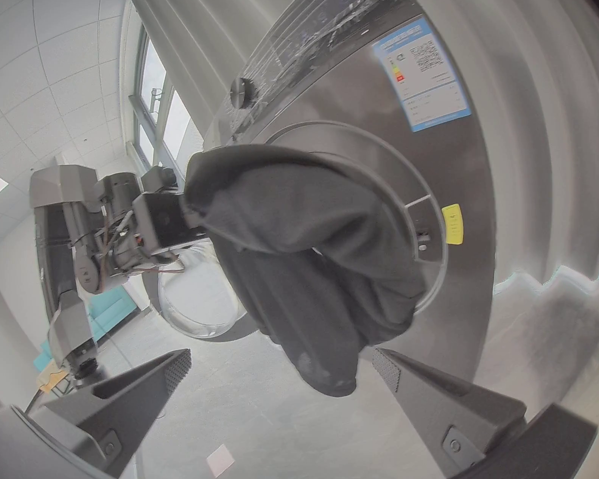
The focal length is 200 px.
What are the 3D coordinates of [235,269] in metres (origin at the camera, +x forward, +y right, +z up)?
(0.161, -0.054, -0.026)

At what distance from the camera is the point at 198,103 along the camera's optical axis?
924mm

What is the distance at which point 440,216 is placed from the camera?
223 mm

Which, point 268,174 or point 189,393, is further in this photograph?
point 189,393

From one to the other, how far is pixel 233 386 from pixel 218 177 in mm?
902

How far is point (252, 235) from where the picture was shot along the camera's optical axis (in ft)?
0.335

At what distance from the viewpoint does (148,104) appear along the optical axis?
6.139 ft

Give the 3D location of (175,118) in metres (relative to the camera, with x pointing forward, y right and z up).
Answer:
(1.734, -1.332, 1.374)

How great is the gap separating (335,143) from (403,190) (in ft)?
0.385

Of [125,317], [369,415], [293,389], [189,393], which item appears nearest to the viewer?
[369,415]

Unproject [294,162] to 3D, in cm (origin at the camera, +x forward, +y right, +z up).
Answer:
(10.0, -0.2, 4.0)

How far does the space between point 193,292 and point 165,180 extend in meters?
0.457

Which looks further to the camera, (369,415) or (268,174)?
(369,415)

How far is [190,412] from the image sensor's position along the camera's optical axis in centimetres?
58.2

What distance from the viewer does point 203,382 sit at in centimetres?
74.5

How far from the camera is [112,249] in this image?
17.9cm

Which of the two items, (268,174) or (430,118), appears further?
(430,118)

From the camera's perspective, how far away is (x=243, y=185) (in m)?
0.099

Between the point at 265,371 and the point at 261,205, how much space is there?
830mm

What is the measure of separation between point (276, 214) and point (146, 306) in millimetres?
3515

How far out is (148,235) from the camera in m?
0.130

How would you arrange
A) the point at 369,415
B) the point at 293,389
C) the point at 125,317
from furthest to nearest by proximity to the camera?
the point at 125,317, the point at 293,389, the point at 369,415

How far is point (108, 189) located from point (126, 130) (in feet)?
12.730
